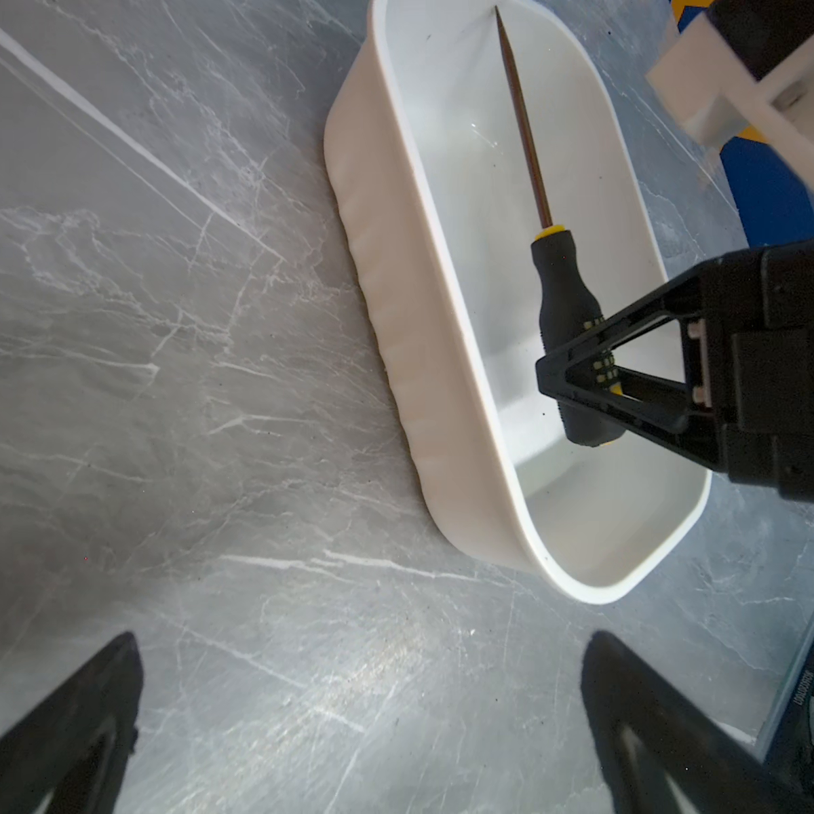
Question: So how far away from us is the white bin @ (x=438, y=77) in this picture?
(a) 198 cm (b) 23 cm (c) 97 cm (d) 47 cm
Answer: (b) 23 cm

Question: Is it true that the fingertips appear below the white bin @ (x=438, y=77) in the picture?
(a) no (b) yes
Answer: (b) yes

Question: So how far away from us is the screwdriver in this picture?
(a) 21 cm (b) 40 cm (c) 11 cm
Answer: (a) 21 cm

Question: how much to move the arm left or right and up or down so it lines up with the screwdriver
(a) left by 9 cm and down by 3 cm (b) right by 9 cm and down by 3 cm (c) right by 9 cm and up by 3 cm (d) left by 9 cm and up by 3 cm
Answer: (c) right by 9 cm and up by 3 cm

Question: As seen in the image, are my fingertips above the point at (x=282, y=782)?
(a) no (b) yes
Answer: (b) yes

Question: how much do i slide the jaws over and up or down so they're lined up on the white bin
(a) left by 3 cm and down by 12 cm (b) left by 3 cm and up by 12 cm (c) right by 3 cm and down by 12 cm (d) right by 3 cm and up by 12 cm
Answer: (d) right by 3 cm and up by 12 cm

